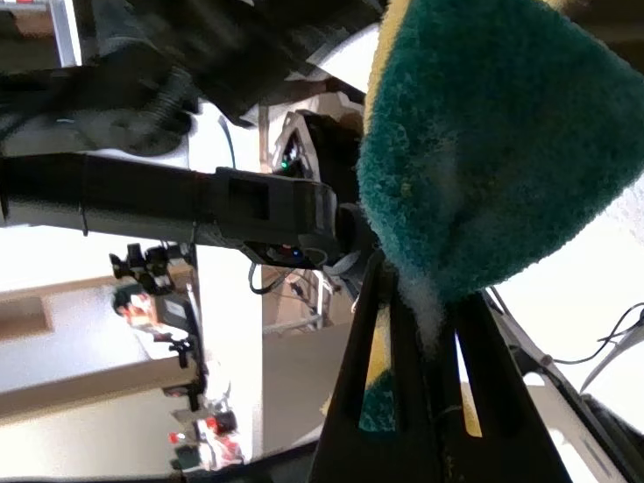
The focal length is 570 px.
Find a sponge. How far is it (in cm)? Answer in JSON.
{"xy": [519, 125], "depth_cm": 9.2}
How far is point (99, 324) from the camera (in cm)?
456.1
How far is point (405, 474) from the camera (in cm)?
7.6
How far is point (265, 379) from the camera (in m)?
1.658
